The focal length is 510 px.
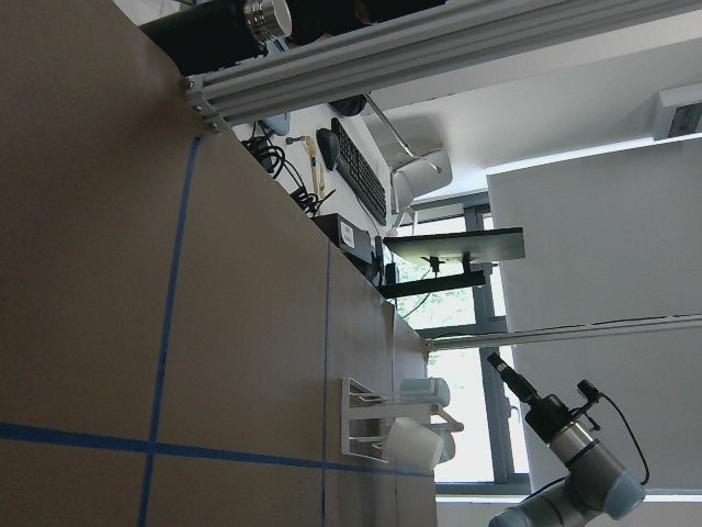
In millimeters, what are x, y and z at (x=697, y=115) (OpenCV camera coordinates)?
(1619, -706, 2377)

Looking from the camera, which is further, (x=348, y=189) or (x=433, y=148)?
(x=433, y=148)

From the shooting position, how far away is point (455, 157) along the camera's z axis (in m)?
2.87

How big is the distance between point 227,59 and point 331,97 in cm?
13.9

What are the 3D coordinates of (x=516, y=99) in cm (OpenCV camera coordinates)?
(77.8, -78.9, 241.1)

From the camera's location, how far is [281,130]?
100.6 centimetres

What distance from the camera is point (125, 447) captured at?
0.44 metres

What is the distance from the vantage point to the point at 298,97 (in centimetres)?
57.7

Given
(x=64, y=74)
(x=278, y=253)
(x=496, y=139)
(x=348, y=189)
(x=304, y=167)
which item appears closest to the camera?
(x=64, y=74)

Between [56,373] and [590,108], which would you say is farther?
[590,108]

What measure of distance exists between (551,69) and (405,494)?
6.221 ft

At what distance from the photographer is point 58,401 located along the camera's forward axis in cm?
38.7

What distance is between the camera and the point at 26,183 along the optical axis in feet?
1.27

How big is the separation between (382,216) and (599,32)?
1.19 meters

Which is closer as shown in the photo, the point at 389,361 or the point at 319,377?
the point at 319,377

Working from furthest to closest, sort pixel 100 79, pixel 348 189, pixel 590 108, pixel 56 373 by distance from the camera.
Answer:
1. pixel 590 108
2. pixel 348 189
3. pixel 100 79
4. pixel 56 373

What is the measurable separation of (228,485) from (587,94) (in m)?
2.43

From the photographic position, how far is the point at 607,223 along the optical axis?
8.654 feet

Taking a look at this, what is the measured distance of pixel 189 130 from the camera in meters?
0.59

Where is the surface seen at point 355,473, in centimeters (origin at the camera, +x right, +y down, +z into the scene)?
(0.8, 37.6, 92.5)

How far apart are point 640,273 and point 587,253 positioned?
262mm

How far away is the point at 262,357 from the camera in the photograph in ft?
2.23

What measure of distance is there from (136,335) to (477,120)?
2.37 metres
